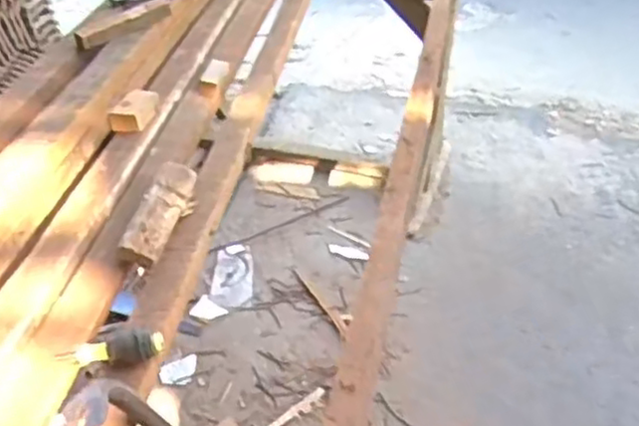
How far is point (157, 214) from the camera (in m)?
1.067
